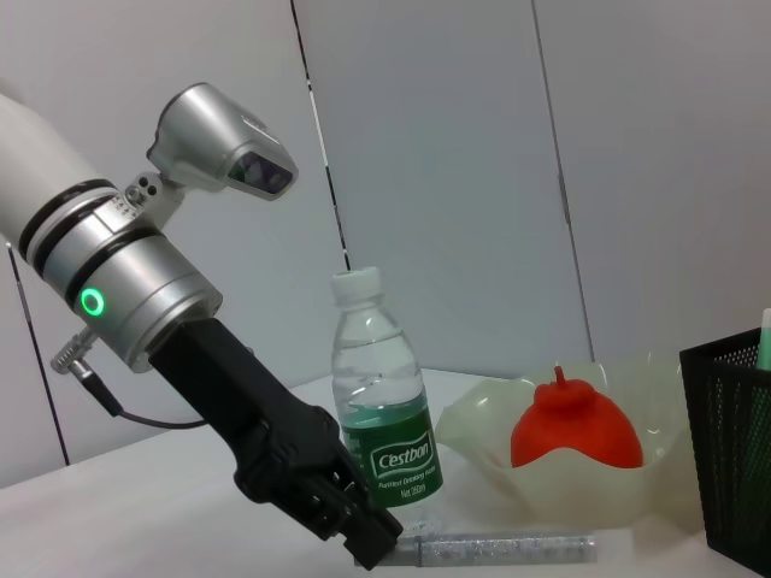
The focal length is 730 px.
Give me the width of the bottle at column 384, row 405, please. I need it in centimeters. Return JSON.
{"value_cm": 5.7}
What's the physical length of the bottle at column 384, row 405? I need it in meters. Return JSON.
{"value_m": 0.148}
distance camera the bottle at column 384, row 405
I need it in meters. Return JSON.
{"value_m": 0.451}
